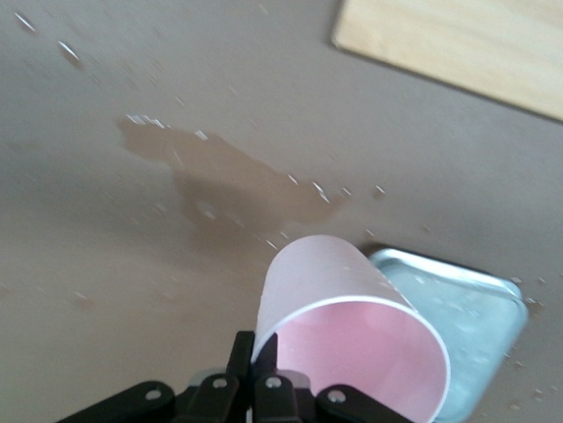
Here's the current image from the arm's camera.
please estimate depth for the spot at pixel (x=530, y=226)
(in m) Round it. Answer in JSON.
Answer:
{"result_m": 0.34}
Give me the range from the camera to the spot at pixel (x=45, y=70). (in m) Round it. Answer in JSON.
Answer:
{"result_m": 0.29}
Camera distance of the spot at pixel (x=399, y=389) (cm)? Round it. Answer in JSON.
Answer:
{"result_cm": 16}
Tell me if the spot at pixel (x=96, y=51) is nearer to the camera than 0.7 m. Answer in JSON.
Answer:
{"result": true}
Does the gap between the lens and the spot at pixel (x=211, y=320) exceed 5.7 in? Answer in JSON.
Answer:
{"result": true}
